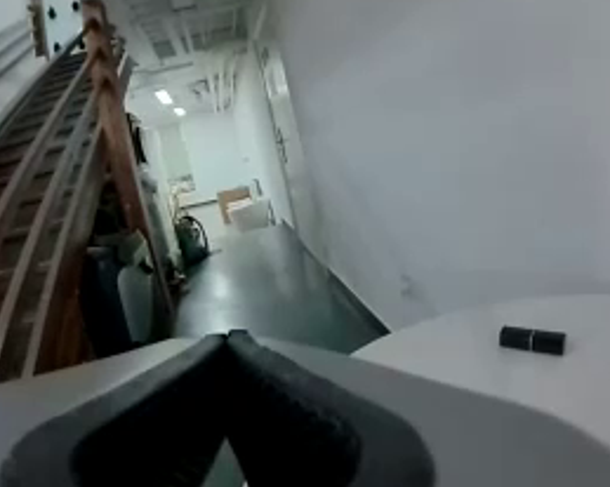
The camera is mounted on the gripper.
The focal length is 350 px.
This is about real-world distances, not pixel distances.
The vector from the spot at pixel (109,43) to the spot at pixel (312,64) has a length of 1.45 m.
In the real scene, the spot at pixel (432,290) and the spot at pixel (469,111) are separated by 0.63 m, point to point.
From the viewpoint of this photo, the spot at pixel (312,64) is 1.71 m away.
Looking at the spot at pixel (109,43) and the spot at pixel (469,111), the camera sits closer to the spot at pixel (469,111).
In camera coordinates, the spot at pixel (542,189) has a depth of 0.65 m.
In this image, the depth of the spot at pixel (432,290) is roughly 1.21 m.
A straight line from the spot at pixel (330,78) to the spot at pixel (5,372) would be 1.63 m long.
